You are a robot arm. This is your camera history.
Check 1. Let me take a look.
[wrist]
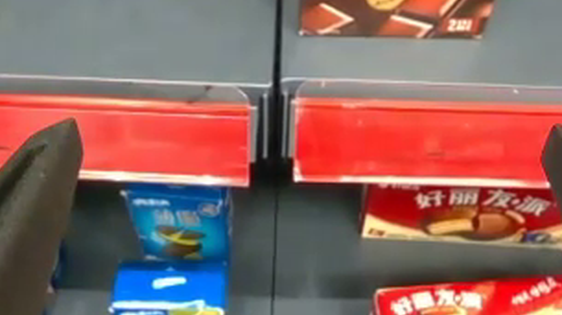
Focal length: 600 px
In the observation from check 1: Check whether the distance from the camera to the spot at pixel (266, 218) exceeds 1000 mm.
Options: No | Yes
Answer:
No
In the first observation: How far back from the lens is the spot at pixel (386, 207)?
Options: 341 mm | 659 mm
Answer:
659 mm
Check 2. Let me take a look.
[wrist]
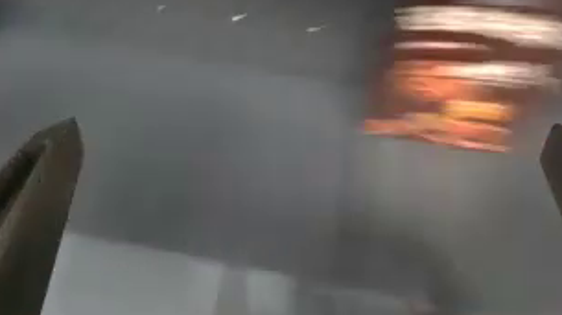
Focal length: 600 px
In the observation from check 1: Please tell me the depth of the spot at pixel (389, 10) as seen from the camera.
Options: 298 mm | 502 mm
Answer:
298 mm
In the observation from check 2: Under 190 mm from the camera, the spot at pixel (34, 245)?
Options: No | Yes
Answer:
Yes
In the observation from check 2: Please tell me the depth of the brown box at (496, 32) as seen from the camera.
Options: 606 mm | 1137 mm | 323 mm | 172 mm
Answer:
323 mm
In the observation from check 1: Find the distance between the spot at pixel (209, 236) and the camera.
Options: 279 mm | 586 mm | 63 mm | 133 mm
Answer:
586 mm
